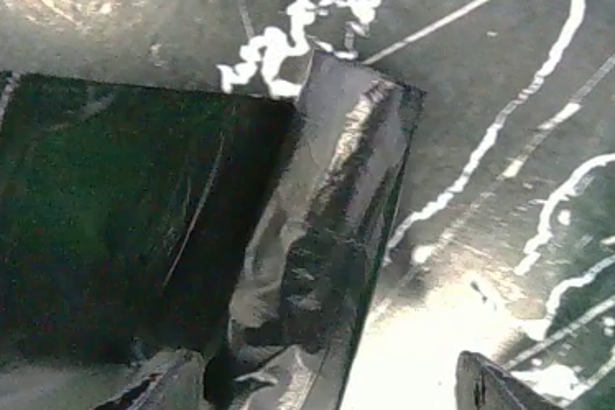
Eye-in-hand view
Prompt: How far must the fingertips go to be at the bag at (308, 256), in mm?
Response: Roughly 27 millimetres.

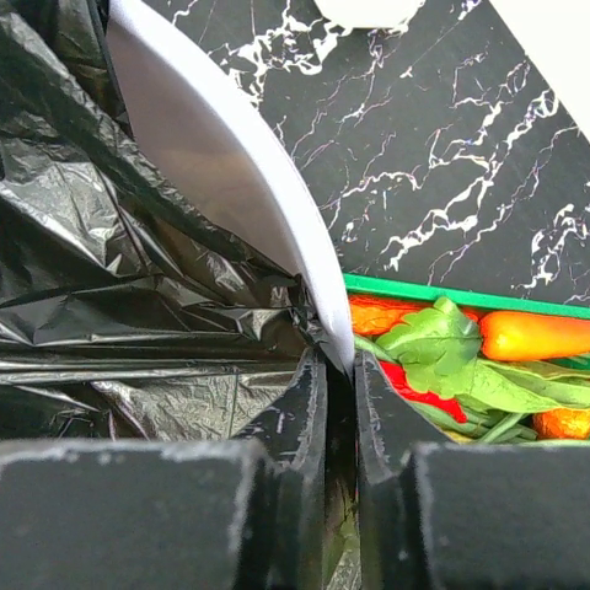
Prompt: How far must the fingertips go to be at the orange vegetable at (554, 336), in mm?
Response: Roughly 349 millimetres.

